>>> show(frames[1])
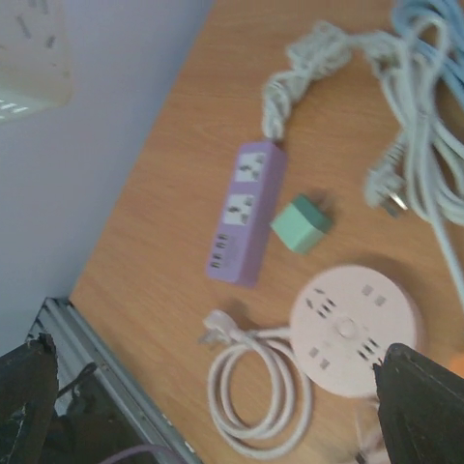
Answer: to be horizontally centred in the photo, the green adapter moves left.
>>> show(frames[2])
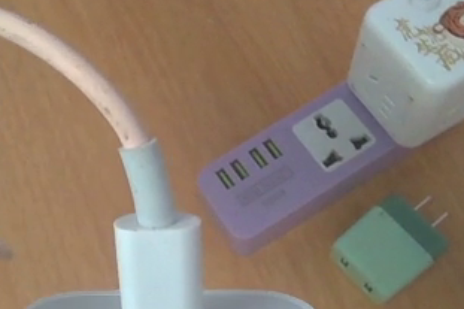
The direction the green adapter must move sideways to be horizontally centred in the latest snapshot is left.
